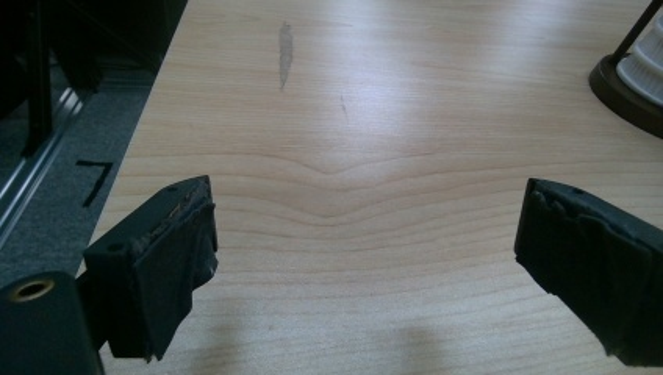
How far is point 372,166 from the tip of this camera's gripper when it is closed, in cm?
5.5

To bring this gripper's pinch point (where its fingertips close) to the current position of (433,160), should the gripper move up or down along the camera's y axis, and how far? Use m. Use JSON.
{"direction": "up", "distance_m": 0.020}

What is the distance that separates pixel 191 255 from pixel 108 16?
1584mm

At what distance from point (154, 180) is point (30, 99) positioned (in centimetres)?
133.7

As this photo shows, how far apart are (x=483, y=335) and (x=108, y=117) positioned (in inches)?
59.09

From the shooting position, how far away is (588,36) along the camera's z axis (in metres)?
0.313

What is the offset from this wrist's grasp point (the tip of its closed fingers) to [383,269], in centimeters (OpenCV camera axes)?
(1.0, 2.5, 1.5)

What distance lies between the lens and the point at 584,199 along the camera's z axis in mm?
76

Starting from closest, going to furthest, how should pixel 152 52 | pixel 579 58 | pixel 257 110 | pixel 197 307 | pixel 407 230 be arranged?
pixel 197 307
pixel 407 230
pixel 257 110
pixel 579 58
pixel 152 52

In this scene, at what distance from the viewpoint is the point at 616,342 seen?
0.067 metres

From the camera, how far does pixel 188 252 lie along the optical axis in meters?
0.078

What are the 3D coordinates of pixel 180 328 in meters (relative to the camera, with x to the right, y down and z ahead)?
(-0.047, 0.045, 0.106)

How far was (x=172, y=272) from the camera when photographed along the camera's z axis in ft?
0.235

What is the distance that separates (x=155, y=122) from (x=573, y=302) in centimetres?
17.7

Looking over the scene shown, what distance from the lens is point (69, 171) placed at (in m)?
1.086

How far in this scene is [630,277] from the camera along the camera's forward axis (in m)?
0.063

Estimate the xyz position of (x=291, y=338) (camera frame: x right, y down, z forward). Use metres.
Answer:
(-0.012, 0.048, 0.108)

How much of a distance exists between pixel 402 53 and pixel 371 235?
0.532 feet

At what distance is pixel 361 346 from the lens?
0.109 metres

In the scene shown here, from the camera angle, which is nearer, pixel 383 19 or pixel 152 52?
pixel 383 19

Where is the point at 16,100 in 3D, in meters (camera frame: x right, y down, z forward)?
(-1.033, -0.283, 1.108)

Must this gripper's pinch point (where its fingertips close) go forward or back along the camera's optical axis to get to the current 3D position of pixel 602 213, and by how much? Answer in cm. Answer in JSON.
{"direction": "back", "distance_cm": 4.2}

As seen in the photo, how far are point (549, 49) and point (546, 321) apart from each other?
10.07 inches

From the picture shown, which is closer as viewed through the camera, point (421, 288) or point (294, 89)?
point (421, 288)

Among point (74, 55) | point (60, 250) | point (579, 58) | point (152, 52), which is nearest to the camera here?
point (579, 58)

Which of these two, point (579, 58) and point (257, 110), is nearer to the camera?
point (257, 110)

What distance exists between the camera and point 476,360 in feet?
0.360
